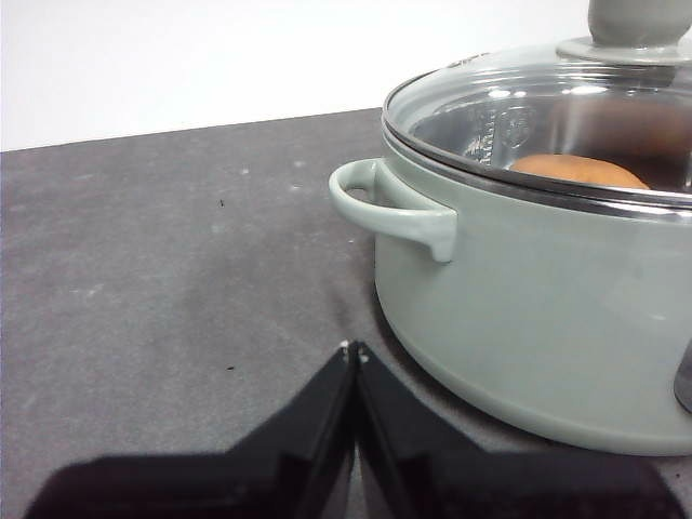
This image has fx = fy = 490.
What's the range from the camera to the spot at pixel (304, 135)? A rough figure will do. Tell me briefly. About 689mm from the camera.
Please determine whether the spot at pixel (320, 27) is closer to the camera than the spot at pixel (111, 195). no
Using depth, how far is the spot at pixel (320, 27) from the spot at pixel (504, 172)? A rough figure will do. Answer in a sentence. The distance is about 628mm.
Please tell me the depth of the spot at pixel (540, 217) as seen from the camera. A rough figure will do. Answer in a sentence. Its depth is about 179mm.
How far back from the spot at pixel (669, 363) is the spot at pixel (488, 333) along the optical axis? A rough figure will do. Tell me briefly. Around 33mm deeper.
